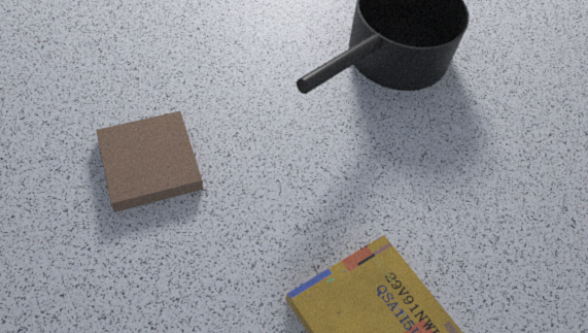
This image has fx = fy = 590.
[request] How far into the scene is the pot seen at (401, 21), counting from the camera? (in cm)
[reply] about 100.1 cm
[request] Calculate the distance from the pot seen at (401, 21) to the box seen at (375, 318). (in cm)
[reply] about 52.7 cm
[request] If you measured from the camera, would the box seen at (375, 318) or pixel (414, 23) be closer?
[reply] the box seen at (375, 318)
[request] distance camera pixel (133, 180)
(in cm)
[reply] about 76.6 cm
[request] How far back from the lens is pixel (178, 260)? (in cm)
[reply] about 73.7 cm
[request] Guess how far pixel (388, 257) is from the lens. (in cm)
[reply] about 74.0 cm
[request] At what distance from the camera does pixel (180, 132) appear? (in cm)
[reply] about 81.4 cm
